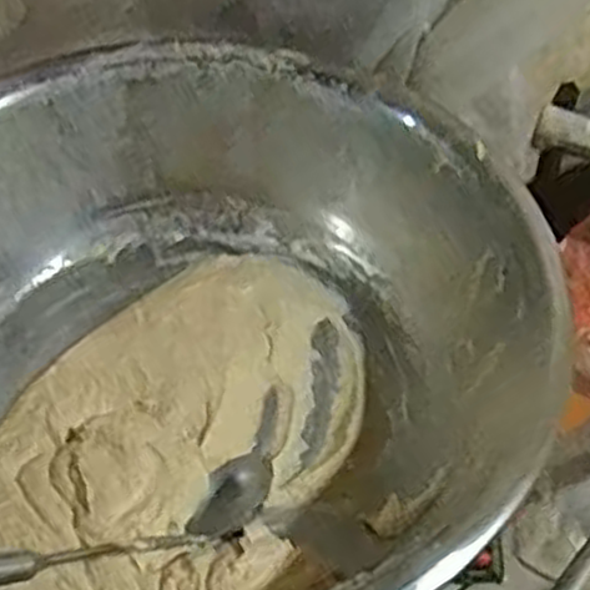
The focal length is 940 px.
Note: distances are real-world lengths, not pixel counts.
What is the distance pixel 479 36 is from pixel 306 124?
0.18 meters

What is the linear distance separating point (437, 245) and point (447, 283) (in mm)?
37

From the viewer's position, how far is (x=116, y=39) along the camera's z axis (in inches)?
36.13

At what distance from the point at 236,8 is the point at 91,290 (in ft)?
1.02

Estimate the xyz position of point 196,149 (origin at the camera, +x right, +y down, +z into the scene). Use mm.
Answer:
(-99, -143, 965)

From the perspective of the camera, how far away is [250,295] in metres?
0.92

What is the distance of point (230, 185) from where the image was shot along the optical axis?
981 mm

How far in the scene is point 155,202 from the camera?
3.243ft

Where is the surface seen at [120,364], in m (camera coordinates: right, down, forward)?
(-0.163, 0.067, 0.870)

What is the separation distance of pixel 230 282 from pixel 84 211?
169 millimetres

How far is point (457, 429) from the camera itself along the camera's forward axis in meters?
0.80

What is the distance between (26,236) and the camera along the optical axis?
94.9cm

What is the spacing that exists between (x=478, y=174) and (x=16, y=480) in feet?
1.55

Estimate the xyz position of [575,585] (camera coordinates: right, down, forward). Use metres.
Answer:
(0.174, 0.180, 0.565)

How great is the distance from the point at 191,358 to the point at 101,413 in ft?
0.32

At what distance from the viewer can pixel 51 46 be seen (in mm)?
918

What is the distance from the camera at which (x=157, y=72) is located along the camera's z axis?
0.92 m

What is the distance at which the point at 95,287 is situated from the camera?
0.98m
